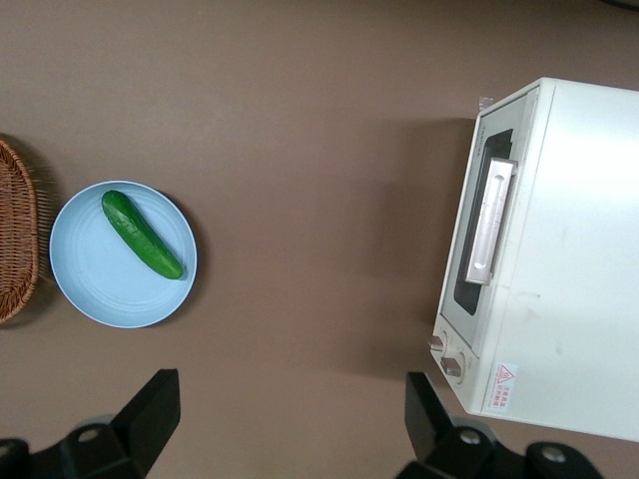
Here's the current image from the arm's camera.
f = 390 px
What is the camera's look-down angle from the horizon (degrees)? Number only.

83

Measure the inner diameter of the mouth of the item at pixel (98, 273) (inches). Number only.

8

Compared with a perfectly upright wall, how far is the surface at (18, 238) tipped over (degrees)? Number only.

86

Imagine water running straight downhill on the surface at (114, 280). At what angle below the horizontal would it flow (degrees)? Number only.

1

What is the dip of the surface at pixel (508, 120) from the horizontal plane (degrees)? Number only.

86

